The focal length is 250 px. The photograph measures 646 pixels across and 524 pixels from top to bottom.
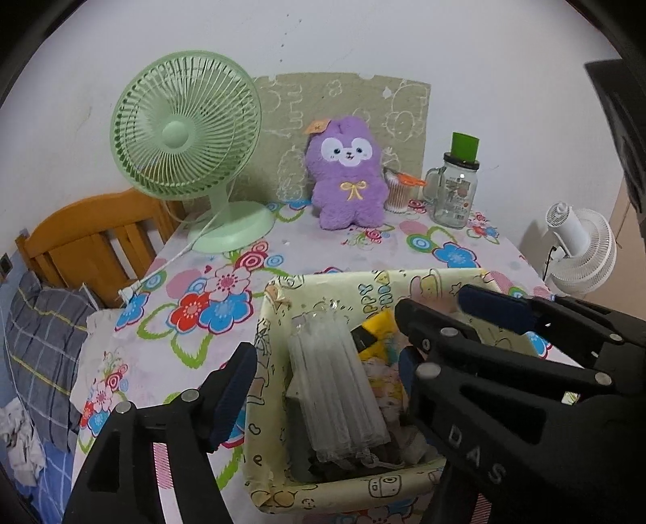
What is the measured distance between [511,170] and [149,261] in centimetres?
101.2

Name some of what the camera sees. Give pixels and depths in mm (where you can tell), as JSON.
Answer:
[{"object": "purple plush bunny", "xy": [347, 177], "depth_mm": 385}, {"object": "green cup", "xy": [456, 188], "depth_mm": 387}, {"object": "wooden bed headboard", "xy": [93, 238]}, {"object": "green desk fan", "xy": [185, 133], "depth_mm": 219}, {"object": "white fan", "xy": [582, 249]}]

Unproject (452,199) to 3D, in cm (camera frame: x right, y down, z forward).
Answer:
(23.4, -15.3, 40.1)

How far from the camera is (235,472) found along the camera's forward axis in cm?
15.4

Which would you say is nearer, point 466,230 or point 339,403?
point 339,403

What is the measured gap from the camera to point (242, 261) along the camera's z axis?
366 millimetres

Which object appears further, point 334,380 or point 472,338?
point 334,380

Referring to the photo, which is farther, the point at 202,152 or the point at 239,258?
the point at 239,258

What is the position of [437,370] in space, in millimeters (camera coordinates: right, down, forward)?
(33, 26, 65)

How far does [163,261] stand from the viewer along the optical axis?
0.372 meters

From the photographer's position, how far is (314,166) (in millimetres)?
401

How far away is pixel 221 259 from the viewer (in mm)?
372

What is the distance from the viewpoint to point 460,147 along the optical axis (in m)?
0.345

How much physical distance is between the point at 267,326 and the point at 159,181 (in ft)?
0.857

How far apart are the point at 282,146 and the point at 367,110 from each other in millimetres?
187

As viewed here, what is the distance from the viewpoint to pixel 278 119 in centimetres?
40.6

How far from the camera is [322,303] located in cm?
19.8

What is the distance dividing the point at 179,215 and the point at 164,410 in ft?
1.803
